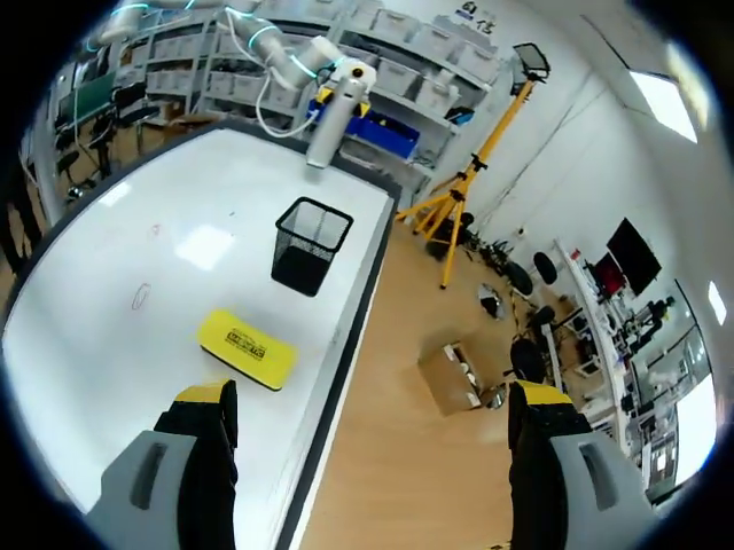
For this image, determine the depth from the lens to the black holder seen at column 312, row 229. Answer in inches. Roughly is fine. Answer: 13 in
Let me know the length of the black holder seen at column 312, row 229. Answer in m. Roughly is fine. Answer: 0.12 m
